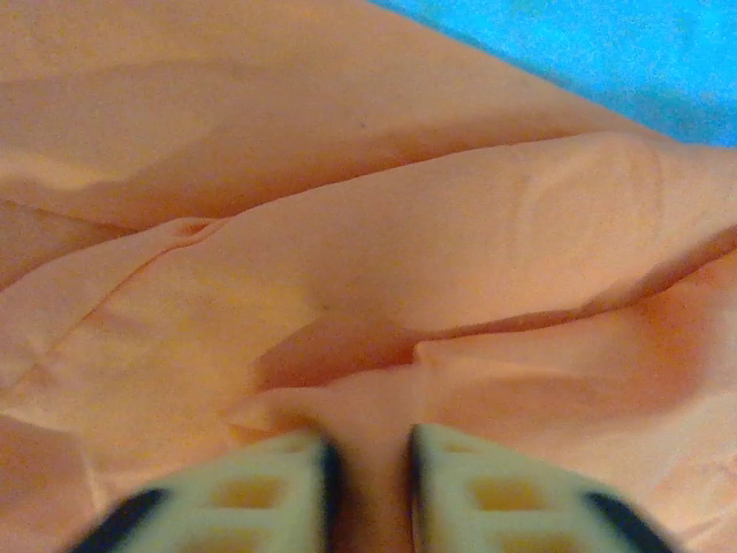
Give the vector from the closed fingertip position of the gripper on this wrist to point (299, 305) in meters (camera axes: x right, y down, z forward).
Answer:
(-0.018, -0.023, 0.015)

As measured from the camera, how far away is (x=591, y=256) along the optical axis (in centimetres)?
14.3

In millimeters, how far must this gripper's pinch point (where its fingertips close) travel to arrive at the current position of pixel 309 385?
24

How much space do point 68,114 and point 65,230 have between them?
0.079 feet

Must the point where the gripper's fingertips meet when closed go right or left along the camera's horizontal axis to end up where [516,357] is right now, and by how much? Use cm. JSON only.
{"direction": "right", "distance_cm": 4.3}

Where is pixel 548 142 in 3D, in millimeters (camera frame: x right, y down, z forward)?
(54, -40, 134)

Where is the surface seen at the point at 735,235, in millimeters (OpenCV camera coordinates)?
(137, -15, 167)

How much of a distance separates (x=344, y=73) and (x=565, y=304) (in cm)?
9.7

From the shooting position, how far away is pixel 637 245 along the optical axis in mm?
150

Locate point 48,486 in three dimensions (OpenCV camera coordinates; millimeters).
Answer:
(-70, 46, 98)

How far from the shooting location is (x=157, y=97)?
95mm

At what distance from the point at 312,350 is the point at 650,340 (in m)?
0.12

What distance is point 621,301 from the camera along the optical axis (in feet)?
0.52

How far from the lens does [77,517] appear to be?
0.10 metres

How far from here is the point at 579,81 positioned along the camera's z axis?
0.14 metres

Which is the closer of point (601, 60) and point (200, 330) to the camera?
point (200, 330)

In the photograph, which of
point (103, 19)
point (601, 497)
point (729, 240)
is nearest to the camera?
point (601, 497)

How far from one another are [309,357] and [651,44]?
5.91 inches

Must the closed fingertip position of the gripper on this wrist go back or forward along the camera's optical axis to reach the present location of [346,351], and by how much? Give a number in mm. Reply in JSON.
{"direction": "forward", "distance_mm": 21}

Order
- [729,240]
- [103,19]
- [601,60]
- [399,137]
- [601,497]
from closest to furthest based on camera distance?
[601,497] < [103,19] < [399,137] < [601,60] < [729,240]

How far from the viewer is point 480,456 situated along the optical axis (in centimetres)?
7.4

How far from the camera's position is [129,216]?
0.322 feet

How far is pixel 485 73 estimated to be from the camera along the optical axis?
0.414 feet

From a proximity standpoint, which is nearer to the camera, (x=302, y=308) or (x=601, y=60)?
(x=302, y=308)

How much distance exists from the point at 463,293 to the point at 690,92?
0.382 ft

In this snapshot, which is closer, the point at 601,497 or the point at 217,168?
the point at 601,497
